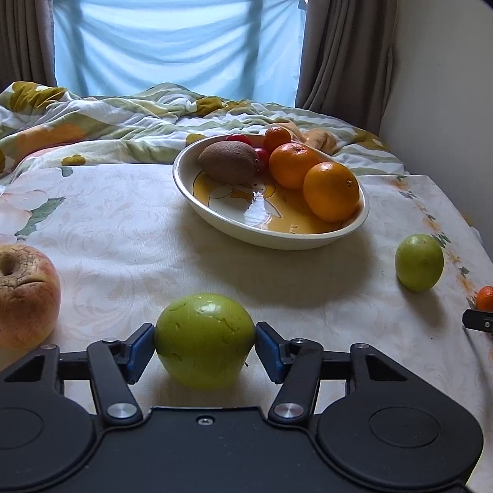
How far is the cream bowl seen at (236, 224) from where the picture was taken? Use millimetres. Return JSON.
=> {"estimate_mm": 204}
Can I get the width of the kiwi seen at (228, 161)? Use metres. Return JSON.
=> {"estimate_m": 0.062}
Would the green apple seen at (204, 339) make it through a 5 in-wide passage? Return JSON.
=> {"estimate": true}
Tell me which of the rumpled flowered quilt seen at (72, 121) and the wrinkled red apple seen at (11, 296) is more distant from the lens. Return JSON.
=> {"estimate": "rumpled flowered quilt"}
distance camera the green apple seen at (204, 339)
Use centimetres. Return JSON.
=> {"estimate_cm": 12.2}
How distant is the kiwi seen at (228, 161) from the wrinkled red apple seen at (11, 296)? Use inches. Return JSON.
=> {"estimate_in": 8.9}
